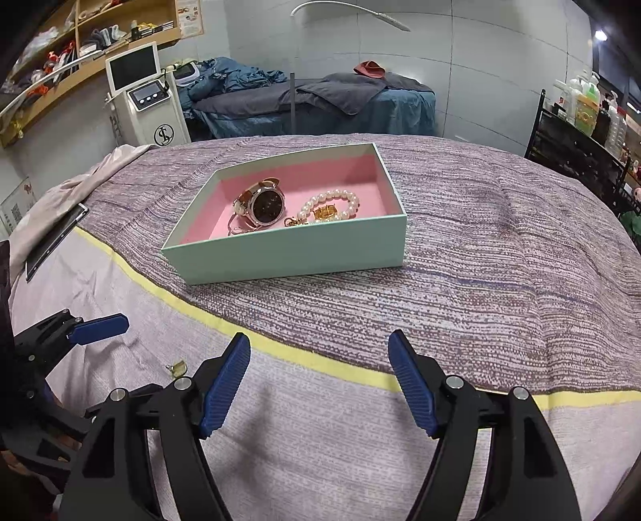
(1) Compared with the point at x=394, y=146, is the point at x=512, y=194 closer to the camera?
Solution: yes
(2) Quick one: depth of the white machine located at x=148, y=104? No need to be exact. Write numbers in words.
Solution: eight hundred sixty-eight millimetres
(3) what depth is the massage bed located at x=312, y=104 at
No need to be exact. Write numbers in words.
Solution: seven hundred twenty-three millimetres
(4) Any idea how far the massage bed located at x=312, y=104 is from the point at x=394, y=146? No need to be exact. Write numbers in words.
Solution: five hundred fifty-five millimetres
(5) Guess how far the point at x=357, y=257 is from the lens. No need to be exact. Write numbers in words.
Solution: one hundred eighty millimetres
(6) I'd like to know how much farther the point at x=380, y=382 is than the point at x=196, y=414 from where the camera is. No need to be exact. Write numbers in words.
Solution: sixty-eight millimetres
